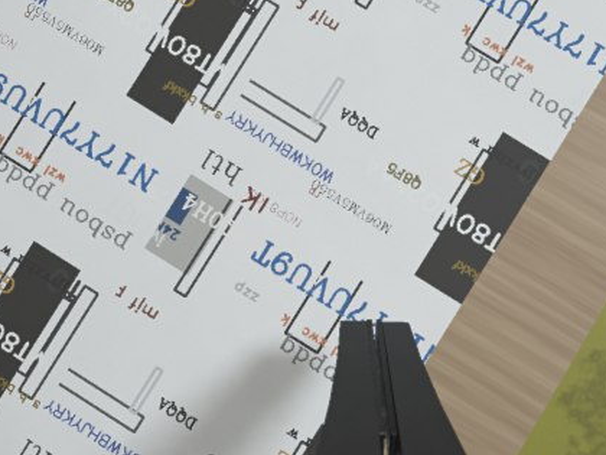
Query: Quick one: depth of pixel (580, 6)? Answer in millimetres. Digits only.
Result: 154
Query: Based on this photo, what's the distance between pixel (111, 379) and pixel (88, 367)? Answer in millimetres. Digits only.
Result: 7
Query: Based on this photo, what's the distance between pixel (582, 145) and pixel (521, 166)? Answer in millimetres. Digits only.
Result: 17
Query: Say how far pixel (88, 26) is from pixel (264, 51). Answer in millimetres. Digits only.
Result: 47
